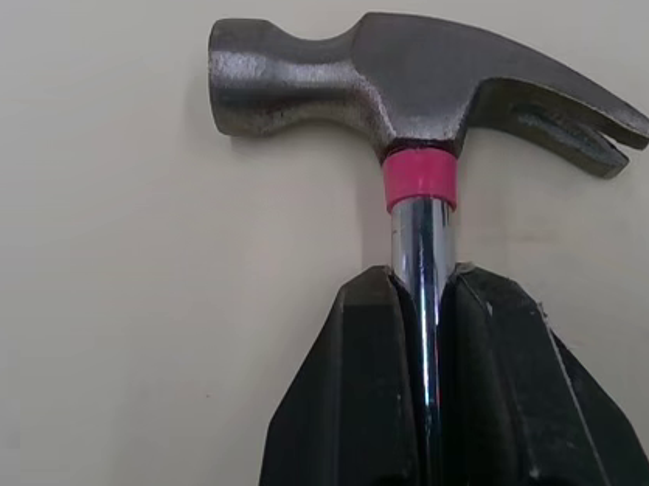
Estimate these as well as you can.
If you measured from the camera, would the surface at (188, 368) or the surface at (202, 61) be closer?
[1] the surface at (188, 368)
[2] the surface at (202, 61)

1

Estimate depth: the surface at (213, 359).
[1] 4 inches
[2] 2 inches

1

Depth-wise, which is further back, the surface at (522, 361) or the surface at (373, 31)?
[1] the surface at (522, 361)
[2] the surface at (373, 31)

2

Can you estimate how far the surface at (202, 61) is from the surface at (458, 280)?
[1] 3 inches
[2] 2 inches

1

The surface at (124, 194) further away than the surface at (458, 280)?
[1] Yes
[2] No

1

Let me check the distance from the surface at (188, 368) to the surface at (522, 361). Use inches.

2 inches

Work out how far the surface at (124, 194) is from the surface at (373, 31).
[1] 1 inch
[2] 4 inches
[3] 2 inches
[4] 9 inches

3

